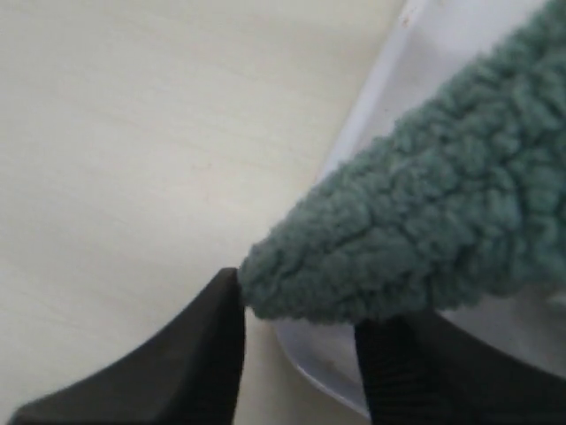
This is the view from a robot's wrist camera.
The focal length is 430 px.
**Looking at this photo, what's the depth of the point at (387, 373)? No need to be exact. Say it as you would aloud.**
Nine centimetres.

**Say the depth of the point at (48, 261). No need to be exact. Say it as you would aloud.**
Seventeen centimetres.

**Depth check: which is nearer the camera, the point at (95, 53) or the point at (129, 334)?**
The point at (129, 334).

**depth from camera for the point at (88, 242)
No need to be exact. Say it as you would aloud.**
Seventeen centimetres.

